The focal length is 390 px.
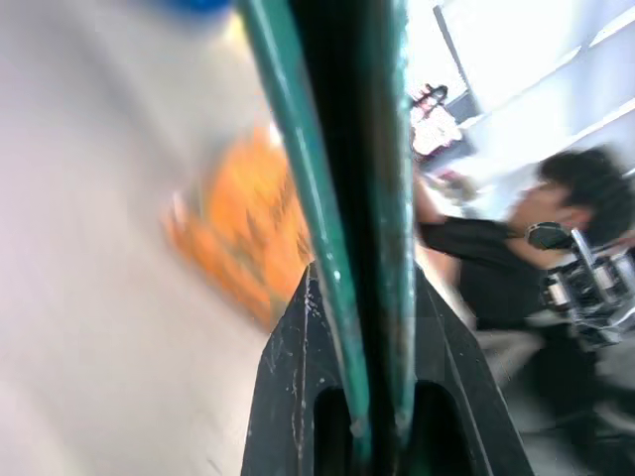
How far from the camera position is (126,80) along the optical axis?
260mm

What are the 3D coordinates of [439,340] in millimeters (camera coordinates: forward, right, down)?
(66, 21, 17)

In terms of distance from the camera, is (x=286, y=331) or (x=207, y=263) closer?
(x=286, y=331)

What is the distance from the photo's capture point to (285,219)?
29.7cm

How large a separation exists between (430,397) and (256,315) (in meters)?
0.191

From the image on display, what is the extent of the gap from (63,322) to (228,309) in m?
0.091

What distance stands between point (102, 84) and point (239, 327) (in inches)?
6.74

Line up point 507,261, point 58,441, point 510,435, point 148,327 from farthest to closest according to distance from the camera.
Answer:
point 507,261 > point 148,327 > point 58,441 > point 510,435

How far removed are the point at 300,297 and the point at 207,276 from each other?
6.43 inches

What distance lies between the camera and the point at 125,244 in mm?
193

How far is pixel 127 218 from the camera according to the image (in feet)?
0.662

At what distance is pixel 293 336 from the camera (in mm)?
68

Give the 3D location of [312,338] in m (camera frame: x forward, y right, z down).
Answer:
(0.066, -0.001, 0.017)

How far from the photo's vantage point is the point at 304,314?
0.071 m

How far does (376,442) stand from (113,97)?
254mm

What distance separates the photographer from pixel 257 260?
24.8 centimetres

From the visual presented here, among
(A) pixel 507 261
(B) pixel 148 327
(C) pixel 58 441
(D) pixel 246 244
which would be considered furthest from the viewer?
(A) pixel 507 261

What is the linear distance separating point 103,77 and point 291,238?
0.524 feet

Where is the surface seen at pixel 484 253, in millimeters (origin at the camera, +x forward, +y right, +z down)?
(903, 385, 33)

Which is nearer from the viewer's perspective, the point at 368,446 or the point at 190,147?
the point at 368,446

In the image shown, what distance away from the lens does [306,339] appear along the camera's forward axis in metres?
0.066

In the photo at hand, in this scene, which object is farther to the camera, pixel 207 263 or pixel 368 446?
pixel 207 263

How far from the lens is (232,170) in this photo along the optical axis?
27.3 cm
